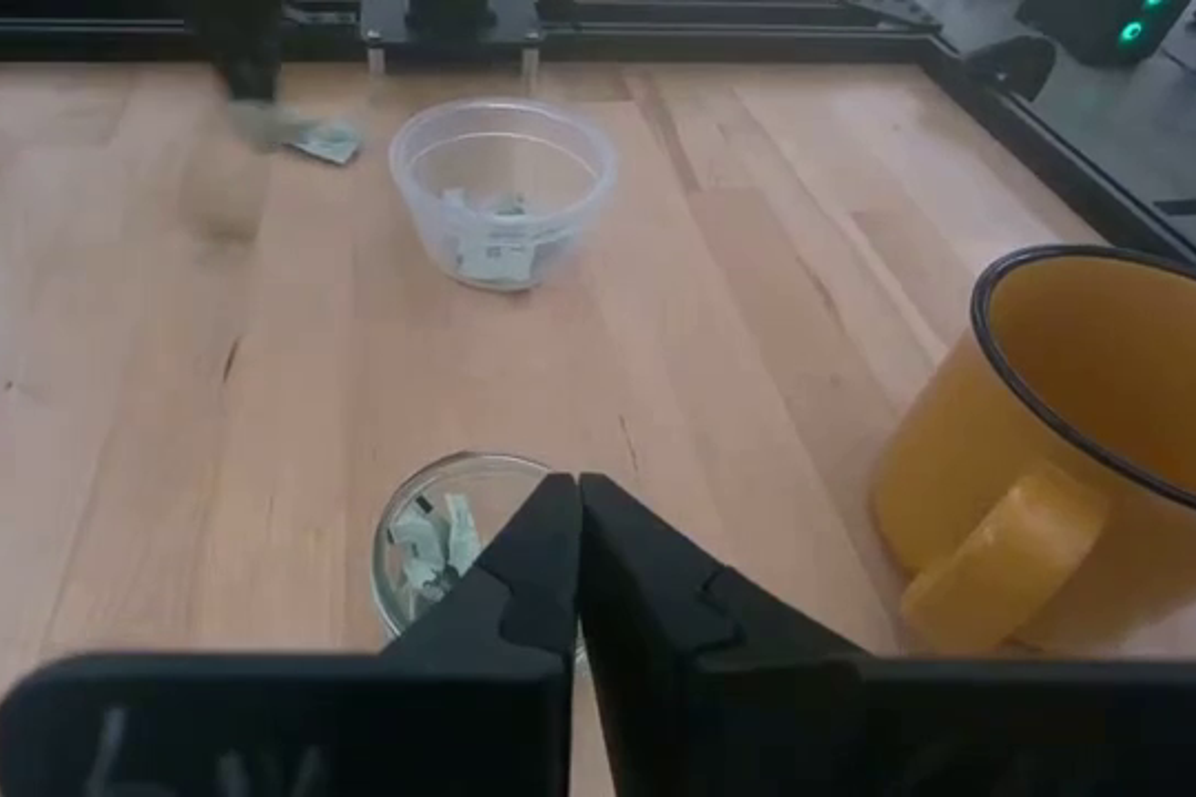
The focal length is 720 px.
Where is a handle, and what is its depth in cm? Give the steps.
Location: (982, 590)
Opposite edges: (929, 640), (1086, 487)
Span in the image = √((1086 − 929)² + (640 − 487)²) = 219 px
True span ≈ 6.2 cm
Distance from the camera = focal length × true span / span in the image = 720 × 6.2 / 219 = 20.4 cm
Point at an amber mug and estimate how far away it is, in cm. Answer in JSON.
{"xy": [1046, 499], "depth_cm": 18.5}
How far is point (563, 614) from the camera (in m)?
0.066
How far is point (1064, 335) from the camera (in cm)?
24.8
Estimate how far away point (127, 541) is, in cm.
24.6
